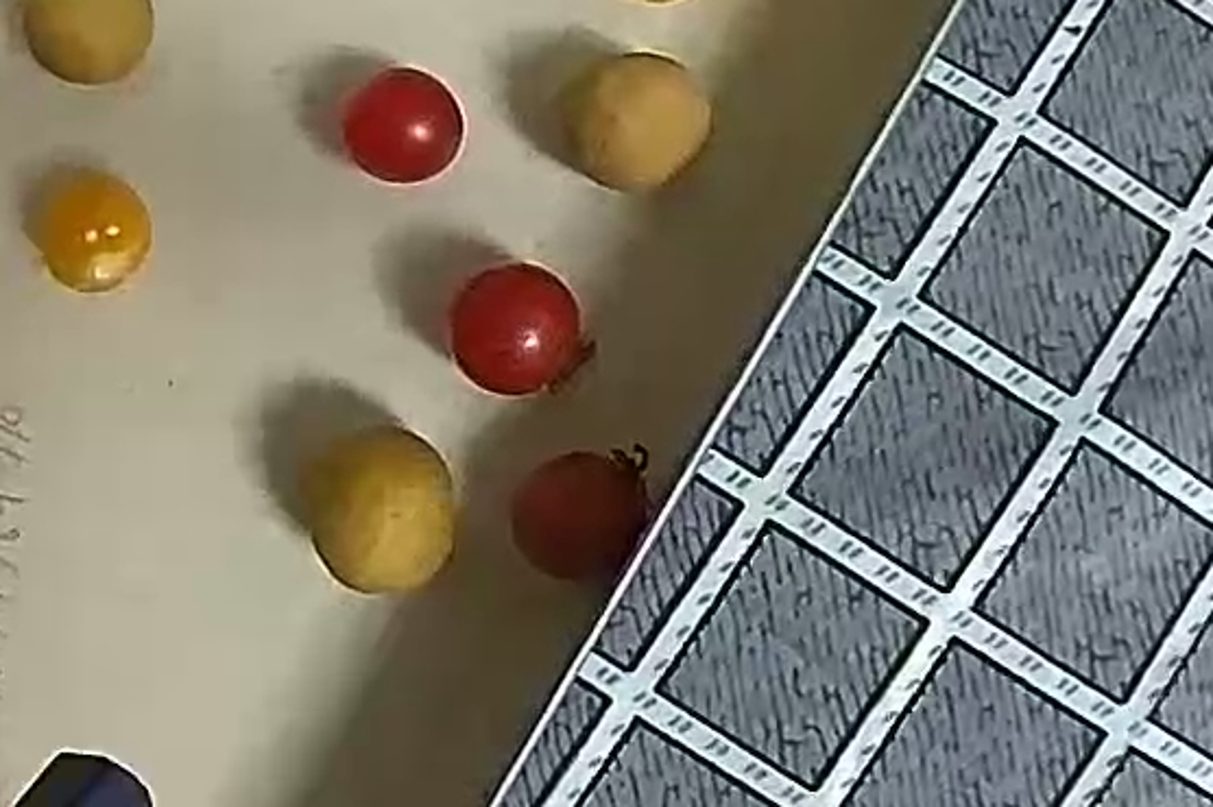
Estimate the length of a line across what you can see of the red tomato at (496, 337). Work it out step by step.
True span ≈ 2.3 cm
Edges: (454, 359), (573, 299)
Span in the image = √((573 - 454)² + (359 - 299)²) = 133 px
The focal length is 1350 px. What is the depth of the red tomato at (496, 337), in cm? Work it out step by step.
Distance = focal length · true span / span in the image = 1350 · 2.3 / 133 = 23.3 cm
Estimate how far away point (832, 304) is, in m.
0.24
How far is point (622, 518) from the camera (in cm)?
22.2
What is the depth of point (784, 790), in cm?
23.2
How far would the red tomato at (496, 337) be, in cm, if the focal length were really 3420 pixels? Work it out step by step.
Distance = focal length · true span / span in the image = 3420 · 2.3 / 133 = 59.1 cm
